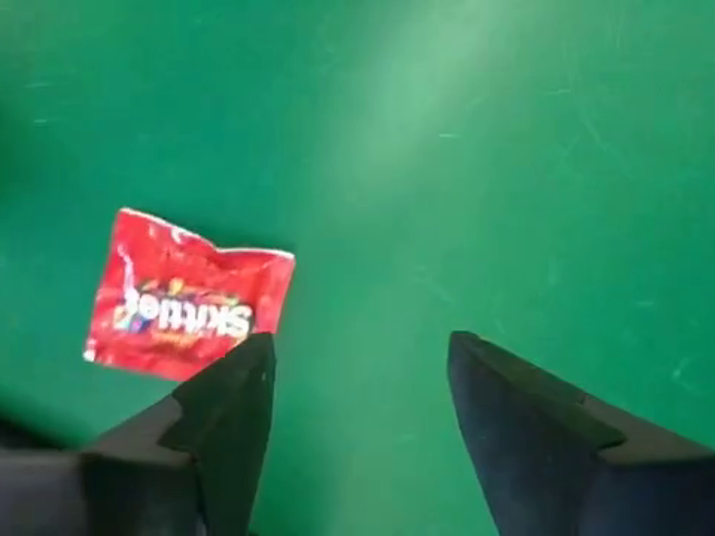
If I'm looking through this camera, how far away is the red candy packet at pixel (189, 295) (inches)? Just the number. 8.3
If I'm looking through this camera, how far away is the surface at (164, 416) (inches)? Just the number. 2.5
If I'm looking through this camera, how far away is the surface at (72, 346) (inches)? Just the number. 8.5
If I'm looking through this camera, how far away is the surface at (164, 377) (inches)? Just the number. 8.6
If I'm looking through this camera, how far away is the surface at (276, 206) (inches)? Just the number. 8.7
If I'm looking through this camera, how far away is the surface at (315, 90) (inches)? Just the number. 8.5
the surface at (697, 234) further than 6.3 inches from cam Yes.
